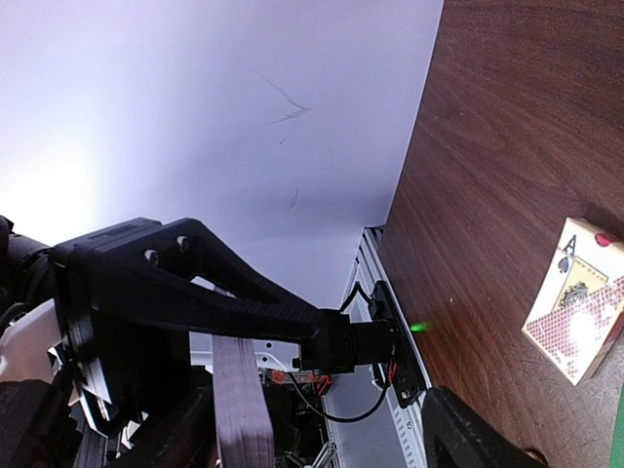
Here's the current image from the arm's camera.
Q: I'd like to know which is nearer the camera: the point at <188, 444> or the point at <130, 253>.
A: the point at <188, 444>
Q: The point at <79, 174> or the point at <205, 383>: which one is nearer the camera?
A: the point at <205, 383>
Q: How far away from the viewer does the point at <100, 191> sit?
A: 19.2 inches
Q: In this picture, how far from the camera is the point at <178, 272>?
A: 5.0 inches
Q: How far off is the point at <546, 178> from whoever took this picture?
A: 8.3 inches
